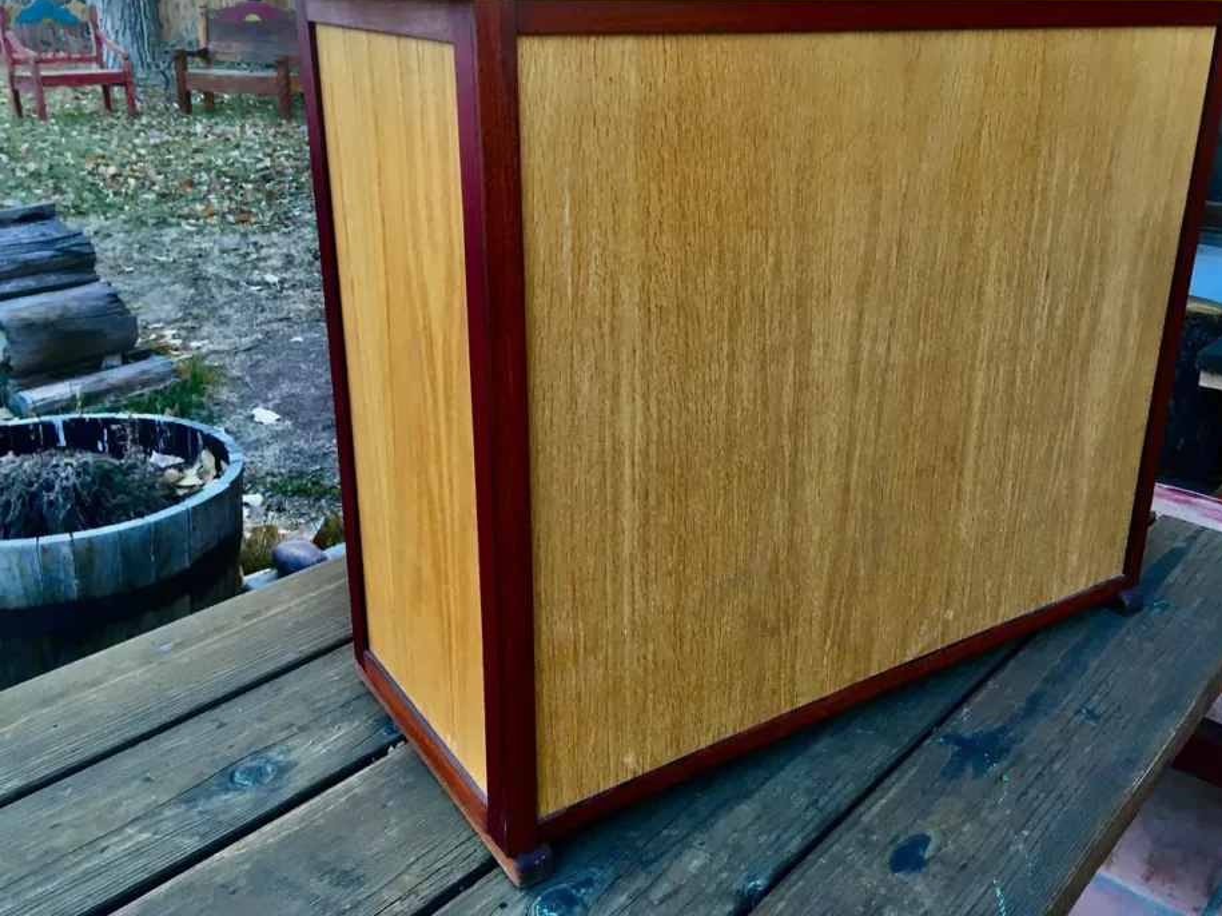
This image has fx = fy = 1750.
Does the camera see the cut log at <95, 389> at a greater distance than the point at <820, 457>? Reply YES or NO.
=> YES
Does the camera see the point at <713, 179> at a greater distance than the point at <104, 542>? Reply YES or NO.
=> NO
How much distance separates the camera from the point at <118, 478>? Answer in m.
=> 3.81 metres
